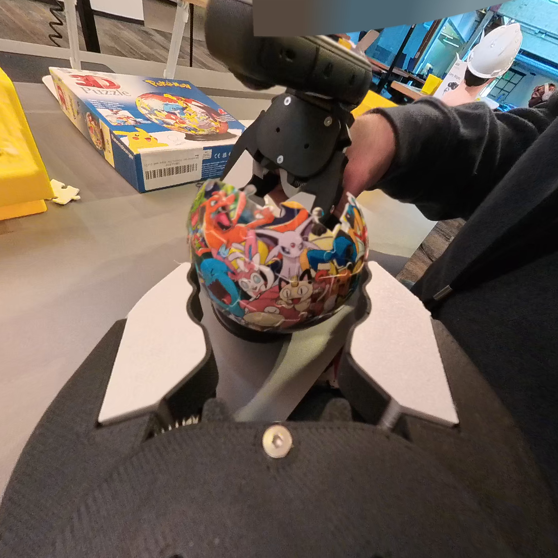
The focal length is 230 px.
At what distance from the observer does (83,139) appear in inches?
11.97

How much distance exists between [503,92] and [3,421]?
724.8 cm

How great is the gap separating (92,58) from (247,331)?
67.3cm

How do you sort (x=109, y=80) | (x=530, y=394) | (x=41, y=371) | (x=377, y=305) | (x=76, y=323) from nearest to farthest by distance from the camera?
1. (x=377, y=305)
2. (x=530, y=394)
3. (x=41, y=371)
4. (x=76, y=323)
5. (x=109, y=80)

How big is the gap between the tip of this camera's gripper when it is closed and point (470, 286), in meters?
0.154

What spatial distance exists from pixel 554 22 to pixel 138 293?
282.49 inches

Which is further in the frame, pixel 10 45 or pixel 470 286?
pixel 10 45

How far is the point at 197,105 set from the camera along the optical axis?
0.354m

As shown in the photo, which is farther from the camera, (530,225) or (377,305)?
(530,225)

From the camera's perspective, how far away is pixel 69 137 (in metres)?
0.298

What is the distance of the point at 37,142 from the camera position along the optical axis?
0.900ft

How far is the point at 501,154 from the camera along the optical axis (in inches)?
9.65

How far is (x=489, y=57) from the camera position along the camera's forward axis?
4.025 ft

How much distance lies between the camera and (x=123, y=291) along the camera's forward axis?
0.637 ft

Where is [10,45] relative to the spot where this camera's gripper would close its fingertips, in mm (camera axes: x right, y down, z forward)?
(-464, -393, 262)

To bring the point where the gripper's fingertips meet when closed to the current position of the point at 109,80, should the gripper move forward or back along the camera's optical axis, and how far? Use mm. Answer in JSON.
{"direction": "forward", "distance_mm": 170}

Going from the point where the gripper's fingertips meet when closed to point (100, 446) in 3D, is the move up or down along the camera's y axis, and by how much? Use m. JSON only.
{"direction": "down", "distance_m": 0.047}

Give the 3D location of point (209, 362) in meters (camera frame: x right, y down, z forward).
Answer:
(-0.021, 0.026, 0.072)

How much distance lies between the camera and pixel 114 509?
0.133ft

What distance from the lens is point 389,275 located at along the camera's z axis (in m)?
0.108

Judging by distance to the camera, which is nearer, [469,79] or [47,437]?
[47,437]

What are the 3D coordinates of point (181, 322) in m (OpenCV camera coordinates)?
(-0.035, 0.016, 0.084)

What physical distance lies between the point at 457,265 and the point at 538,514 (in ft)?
0.635

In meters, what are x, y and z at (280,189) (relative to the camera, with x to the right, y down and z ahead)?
(0.001, -0.085, 0.222)

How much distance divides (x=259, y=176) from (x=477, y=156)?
22.4 centimetres

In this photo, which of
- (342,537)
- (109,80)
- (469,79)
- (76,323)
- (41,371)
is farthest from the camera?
(469,79)

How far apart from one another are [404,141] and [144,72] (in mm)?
599
